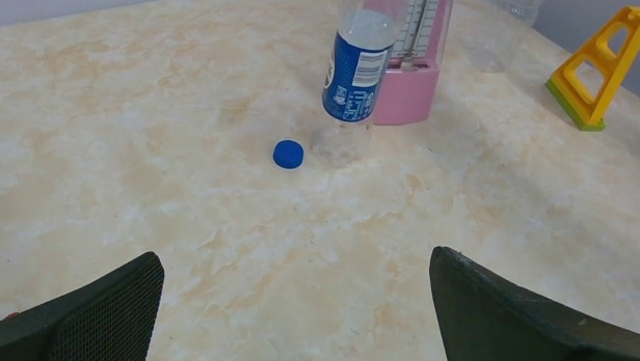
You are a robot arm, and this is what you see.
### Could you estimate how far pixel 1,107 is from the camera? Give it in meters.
0.439 meters

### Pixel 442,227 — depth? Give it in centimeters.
43.8 centimeters

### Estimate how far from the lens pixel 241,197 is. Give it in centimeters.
41.7 centimeters

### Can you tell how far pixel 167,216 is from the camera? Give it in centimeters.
38.9 centimeters

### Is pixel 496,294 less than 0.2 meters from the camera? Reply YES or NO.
YES

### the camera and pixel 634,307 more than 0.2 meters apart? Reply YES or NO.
YES

